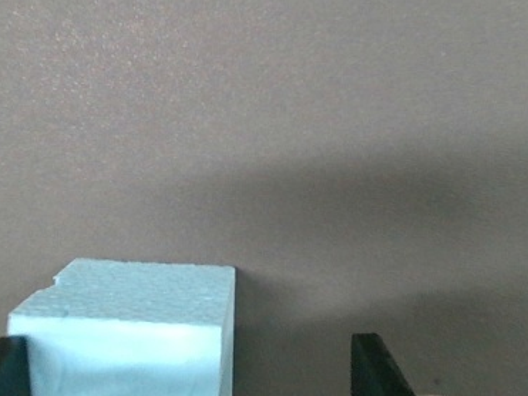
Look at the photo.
Operator: You're trying to reach the blue block seen at (x=131, y=378). Move left or right?
a: right b: left
Robot: b
Operator: depth of the blue block seen at (x=131, y=378)
a: 72 millimetres b: 145 millimetres
Robot: b
